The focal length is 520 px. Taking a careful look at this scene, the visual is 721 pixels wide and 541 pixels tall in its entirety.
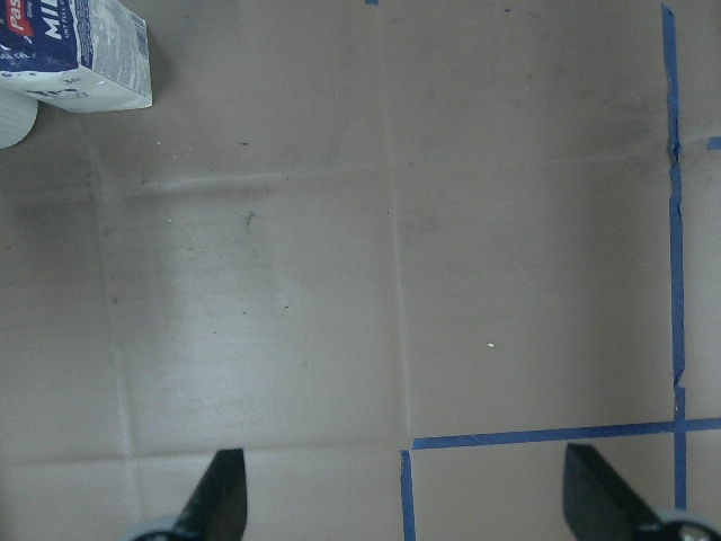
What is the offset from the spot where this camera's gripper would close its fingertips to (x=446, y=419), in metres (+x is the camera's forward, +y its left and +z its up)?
(0.291, -0.058, -0.072)

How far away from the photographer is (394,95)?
0.428 metres

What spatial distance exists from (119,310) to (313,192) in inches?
7.73

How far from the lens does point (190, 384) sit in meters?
0.454

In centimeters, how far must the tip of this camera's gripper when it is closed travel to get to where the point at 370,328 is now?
28.6

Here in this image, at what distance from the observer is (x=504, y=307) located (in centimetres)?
44.1

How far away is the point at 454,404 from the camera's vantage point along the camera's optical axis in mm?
450

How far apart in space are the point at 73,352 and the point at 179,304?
10.3 centimetres

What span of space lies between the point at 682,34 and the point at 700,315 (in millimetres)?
231

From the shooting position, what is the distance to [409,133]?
431mm

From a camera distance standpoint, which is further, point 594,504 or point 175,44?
point 175,44

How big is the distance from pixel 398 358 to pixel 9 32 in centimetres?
34.7

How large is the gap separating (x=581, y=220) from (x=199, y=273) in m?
0.325

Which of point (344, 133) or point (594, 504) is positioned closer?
point (594, 504)

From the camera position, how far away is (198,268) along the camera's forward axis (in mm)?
445

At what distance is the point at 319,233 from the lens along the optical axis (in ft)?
1.443

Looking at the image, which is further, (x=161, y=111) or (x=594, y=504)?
(x=161, y=111)

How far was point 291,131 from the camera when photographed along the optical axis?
1.420 ft

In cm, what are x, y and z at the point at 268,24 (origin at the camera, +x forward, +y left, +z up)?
(42.6, 8.1, 19.9)

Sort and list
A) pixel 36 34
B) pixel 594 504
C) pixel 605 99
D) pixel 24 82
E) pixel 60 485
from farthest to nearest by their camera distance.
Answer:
pixel 60 485 > pixel 605 99 > pixel 24 82 > pixel 36 34 > pixel 594 504

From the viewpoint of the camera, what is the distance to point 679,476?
45.1 cm

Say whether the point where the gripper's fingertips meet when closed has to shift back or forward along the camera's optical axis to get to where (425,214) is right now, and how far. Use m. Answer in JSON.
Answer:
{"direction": "forward", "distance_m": 0.277}

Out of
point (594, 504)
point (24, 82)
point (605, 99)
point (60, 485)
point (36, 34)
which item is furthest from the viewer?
point (60, 485)

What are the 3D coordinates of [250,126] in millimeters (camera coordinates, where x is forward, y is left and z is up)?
(433, 97, 117)

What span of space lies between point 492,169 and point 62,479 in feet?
1.526

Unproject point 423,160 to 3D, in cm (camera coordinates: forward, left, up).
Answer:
(43.2, -4.6, 8.8)

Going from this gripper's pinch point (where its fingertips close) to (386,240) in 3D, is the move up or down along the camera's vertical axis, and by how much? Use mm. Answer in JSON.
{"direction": "up", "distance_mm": 82}
